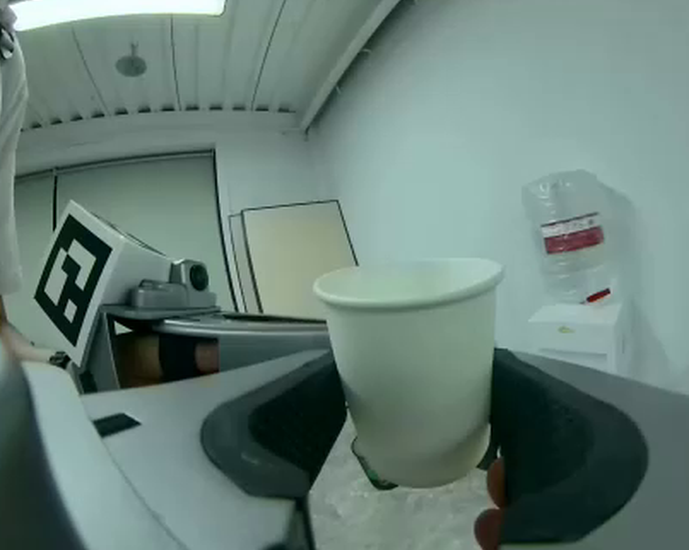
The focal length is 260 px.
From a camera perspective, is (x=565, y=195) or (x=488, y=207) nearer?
(x=565, y=195)

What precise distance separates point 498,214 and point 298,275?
1.639 meters

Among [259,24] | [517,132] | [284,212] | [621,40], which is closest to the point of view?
[621,40]

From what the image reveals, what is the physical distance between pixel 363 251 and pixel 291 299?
707 millimetres

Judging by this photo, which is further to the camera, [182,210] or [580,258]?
[182,210]

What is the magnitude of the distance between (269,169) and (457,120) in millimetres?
1995

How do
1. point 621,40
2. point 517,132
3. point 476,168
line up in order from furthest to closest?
point 476,168, point 517,132, point 621,40

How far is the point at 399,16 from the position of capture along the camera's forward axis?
1.169m

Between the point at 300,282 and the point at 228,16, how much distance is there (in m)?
2.046

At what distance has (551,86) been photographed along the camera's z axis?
2.015ft

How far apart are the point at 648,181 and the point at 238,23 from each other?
246.9 centimetres

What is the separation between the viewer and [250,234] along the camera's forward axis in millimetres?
2166

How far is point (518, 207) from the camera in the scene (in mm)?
924

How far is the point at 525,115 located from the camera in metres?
0.755

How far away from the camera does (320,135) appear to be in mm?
2494

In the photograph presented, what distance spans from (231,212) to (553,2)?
273.1 cm

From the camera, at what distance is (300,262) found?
2241 millimetres

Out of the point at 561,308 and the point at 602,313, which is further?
the point at 561,308

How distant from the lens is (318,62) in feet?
6.013

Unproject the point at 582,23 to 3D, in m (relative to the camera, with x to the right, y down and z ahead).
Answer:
(0.829, -0.919, 0.393)

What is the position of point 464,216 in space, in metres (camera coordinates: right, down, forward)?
(0.612, -0.295, 1.207)

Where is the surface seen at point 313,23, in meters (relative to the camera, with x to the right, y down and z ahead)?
(-0.350, -1.785, 1.382)

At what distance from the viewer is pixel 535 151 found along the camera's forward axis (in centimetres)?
77.3
